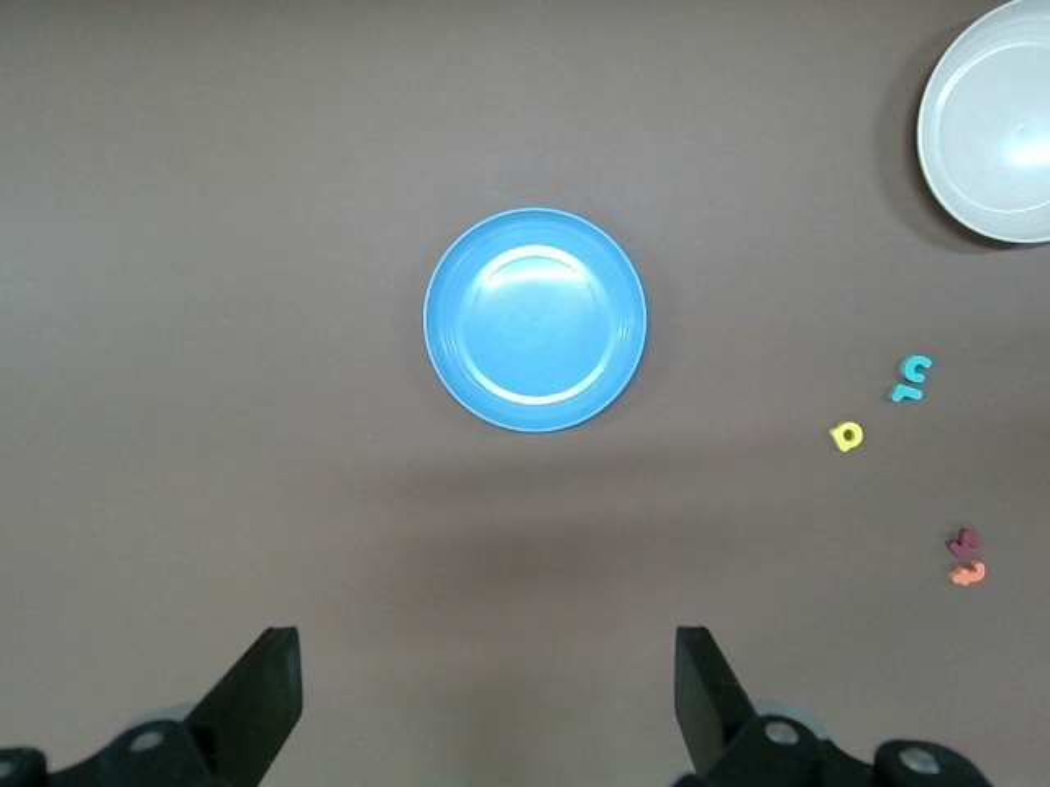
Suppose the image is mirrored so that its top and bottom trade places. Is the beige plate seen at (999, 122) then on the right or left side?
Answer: Right
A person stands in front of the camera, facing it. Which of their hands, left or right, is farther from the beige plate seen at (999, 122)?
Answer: Right
